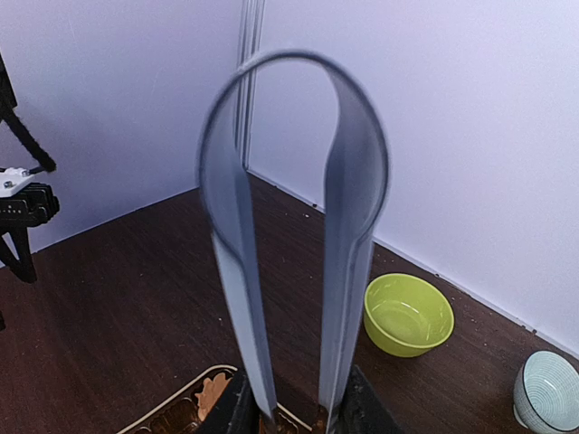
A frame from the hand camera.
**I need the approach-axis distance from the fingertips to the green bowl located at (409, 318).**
8.4 in.

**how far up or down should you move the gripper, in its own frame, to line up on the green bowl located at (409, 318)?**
Down 7.0 in.

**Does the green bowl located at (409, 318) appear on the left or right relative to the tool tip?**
Right.

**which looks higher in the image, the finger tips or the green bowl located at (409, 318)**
The green bowl located at (409, 318).

